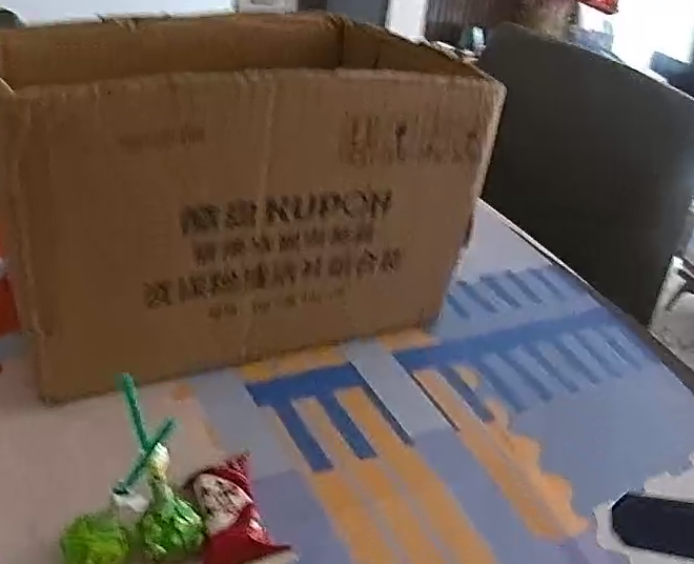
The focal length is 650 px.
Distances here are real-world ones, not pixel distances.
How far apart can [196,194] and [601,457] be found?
24.2cm

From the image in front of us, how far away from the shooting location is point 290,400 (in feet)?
1.017

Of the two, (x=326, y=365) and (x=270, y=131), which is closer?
(x=270, y=131)

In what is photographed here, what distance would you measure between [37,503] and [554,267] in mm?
403

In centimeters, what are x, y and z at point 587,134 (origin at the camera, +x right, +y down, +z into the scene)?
(32.4, -20.6, 81.1)

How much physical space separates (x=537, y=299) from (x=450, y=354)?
111 mm

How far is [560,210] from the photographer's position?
2.732 feet

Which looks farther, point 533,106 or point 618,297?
point 533,106

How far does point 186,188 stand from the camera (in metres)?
0.250

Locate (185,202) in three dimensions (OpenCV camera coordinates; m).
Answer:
(-0.063, -0.033, 0.253)

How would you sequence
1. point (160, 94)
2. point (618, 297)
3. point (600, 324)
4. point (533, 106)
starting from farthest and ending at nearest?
point (533, 106) → point (618, 297) → point (600, 324) → point (160, 94)

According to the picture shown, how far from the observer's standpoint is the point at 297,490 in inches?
10.36

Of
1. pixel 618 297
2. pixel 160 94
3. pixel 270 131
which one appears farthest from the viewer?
pixel 618 297

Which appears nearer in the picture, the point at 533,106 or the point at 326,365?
the point at 326,365

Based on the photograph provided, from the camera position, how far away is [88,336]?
0.861 feet

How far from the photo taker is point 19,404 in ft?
0.896

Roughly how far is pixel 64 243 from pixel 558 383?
10.97 inches

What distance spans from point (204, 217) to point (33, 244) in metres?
0.071

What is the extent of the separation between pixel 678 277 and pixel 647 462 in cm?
201.3

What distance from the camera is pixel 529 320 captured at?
418 millimetres

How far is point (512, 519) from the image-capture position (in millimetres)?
272

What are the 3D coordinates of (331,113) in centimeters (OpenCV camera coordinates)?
(-0.4, -7.1, 26.5)

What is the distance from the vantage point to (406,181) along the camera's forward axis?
1.010ft
